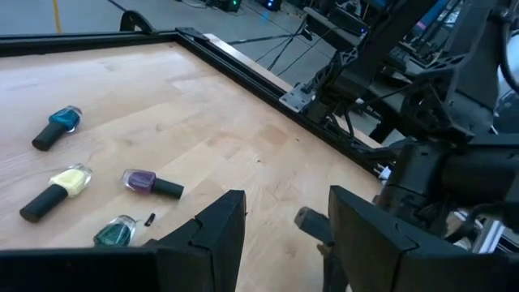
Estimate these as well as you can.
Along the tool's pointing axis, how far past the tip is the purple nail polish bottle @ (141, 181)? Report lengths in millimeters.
146 millimeters
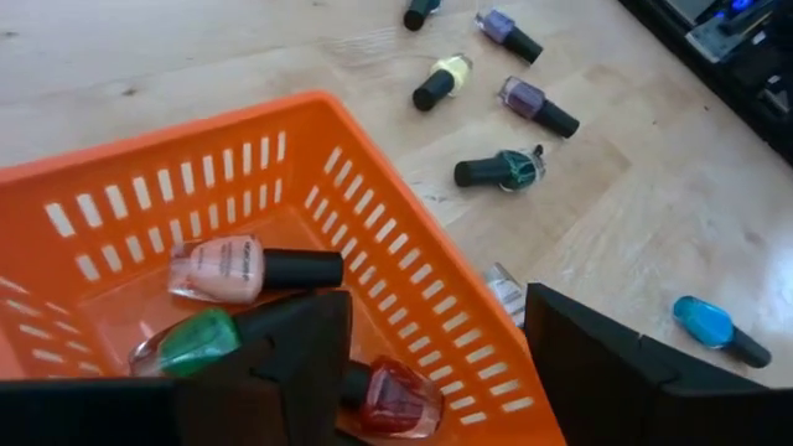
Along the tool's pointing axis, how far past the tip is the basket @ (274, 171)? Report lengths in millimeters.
62 millimeters
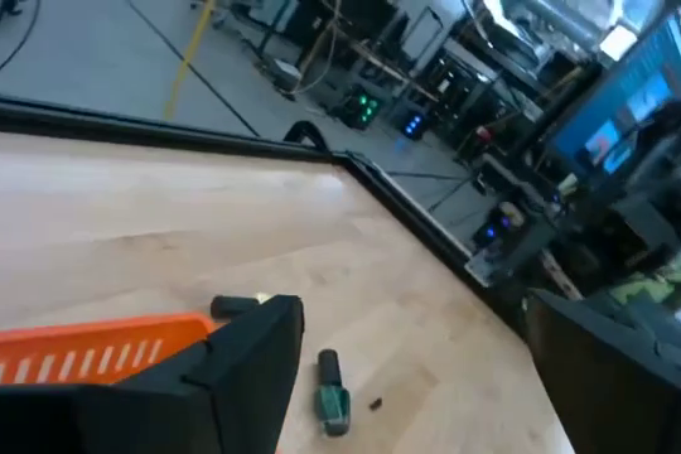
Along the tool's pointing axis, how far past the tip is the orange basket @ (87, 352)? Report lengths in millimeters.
42 millimeters
